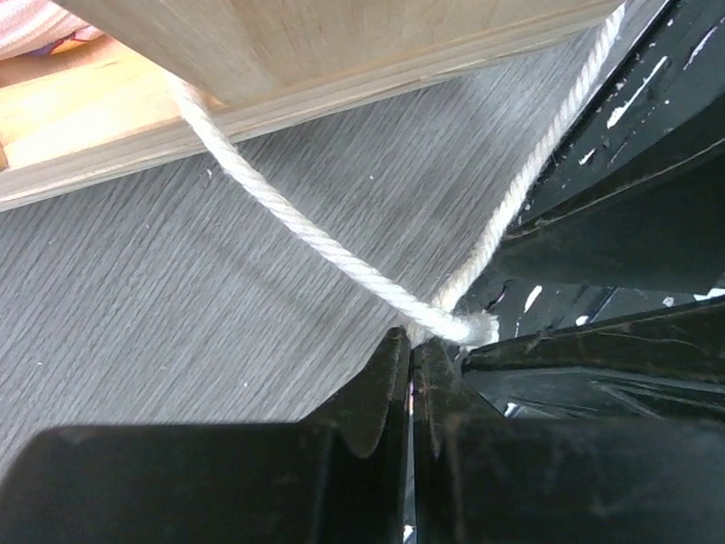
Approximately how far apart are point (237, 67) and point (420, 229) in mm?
147

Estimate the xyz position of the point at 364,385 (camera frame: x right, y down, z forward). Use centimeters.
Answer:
(0.1, 2.2, 9.8)

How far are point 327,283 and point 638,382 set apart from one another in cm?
16.3

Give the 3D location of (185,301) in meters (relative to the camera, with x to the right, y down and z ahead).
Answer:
(-0.081, 0.014, 0.249)

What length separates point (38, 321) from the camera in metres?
0.25

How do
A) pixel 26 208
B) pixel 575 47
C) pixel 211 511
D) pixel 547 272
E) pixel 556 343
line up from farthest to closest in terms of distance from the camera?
1. pixel 26 208
2. pixel 575 47
3. pixel 547 272
4. pixel 556 343
5. pixel 211 511

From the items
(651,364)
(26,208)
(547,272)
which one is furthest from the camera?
(26,208)

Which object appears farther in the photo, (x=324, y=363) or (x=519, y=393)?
(x=324, y=363)

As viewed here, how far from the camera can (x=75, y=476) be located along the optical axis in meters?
0.03

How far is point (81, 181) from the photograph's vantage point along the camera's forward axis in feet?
0.49

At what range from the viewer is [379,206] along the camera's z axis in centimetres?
23.7

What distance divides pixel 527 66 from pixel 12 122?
0.632ft

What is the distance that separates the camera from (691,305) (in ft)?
0.30

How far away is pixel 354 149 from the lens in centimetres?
23.4

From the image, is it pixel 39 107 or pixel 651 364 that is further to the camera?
pixel 39 107

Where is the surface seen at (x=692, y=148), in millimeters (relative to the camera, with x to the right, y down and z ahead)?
(72, -27, 106)

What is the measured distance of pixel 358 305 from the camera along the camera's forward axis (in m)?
0.24

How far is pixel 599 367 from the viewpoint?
100mm

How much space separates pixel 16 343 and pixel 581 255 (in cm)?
25.4

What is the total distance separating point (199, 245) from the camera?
0.24 m

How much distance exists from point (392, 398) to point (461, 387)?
0.01 metres

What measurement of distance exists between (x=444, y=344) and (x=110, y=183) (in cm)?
18.6

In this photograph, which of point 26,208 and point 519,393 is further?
point 26,208
